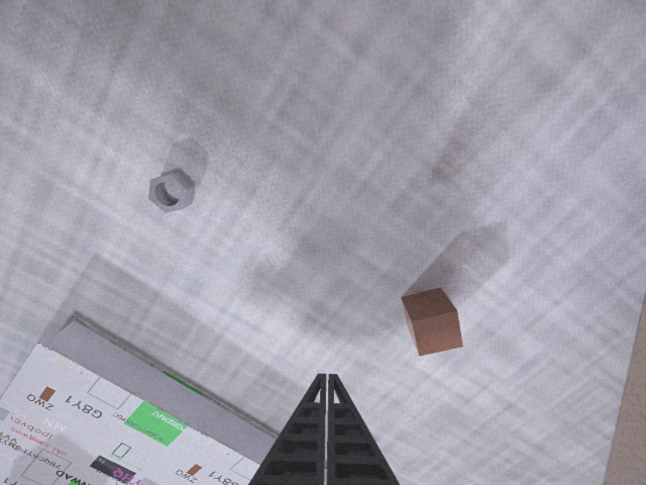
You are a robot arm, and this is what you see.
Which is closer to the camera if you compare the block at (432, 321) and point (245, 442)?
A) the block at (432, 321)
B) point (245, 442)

A)

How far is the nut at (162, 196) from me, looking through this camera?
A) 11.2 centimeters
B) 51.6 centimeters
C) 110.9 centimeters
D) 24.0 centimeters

A)

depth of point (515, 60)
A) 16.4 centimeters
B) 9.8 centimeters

B)

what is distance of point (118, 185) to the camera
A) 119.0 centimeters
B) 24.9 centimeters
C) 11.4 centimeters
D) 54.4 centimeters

C)

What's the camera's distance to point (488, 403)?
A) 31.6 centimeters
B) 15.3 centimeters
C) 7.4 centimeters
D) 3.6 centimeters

B)

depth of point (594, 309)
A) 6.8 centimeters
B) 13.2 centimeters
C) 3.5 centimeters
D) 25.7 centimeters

B)

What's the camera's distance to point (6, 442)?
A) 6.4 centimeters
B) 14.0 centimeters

B)

